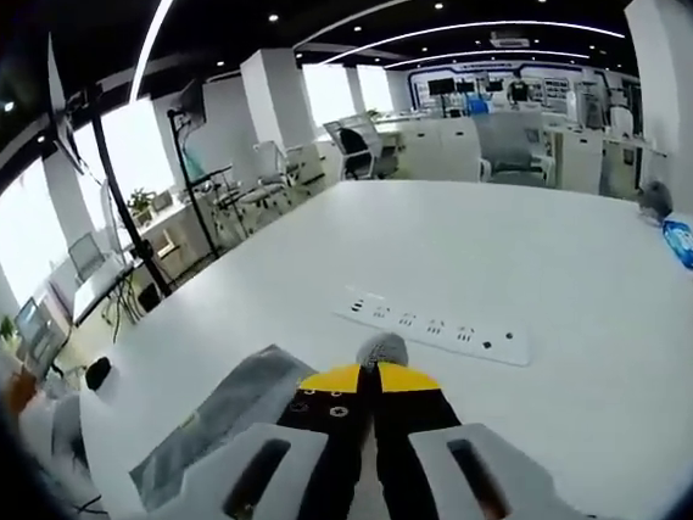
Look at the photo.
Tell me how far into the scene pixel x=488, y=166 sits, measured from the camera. 1413 millimetres, roughly.
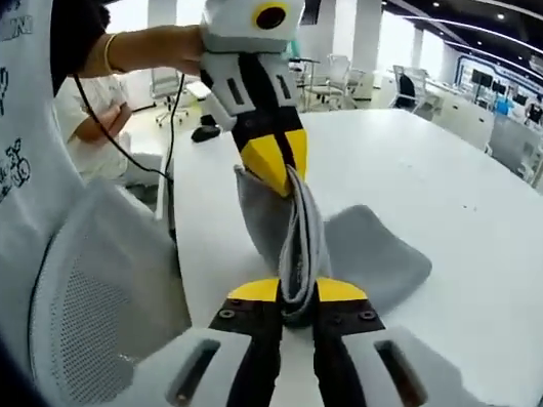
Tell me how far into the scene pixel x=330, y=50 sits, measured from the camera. 4058 millimetres, roughly.
